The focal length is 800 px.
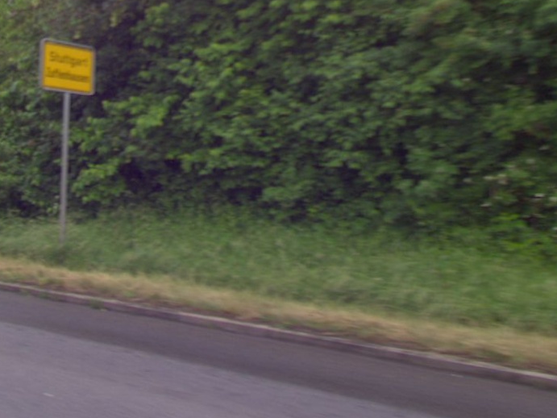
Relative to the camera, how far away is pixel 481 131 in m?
11.1

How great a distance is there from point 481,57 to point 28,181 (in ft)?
23.6

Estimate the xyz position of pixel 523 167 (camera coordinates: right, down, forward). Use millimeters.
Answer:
(2887, -519, 10513)

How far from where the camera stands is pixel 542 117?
10.4m

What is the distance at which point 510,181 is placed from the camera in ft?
34.5

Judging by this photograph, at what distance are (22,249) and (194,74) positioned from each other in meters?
3.92

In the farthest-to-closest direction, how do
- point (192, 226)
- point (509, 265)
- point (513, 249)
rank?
1. point (192, 226)
2. point (513, 249)
3. point (509, 265)

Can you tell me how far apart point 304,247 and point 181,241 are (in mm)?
2006

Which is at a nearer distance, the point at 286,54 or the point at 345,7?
the point at 345,7

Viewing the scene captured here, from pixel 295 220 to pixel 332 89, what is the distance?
194cm

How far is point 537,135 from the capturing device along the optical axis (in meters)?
11.4

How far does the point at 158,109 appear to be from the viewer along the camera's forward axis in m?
12.2

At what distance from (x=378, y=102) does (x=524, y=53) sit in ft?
6.24

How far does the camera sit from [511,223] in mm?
11038

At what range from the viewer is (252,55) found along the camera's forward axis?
1216 cm

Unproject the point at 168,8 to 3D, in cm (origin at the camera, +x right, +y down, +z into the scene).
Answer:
(-168, -300, 1216)

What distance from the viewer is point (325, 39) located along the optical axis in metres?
11.7

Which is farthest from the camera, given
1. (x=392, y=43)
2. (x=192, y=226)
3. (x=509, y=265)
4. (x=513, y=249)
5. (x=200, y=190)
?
(x=200, y=190)

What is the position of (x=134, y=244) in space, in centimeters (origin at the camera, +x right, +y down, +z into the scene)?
(-186, 45, 1037)

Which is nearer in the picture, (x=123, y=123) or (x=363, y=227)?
(x=363, y=227)

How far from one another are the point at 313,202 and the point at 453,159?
7.97 ft

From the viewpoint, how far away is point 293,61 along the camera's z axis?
12.1 metres

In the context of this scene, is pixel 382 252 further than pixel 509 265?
Yes
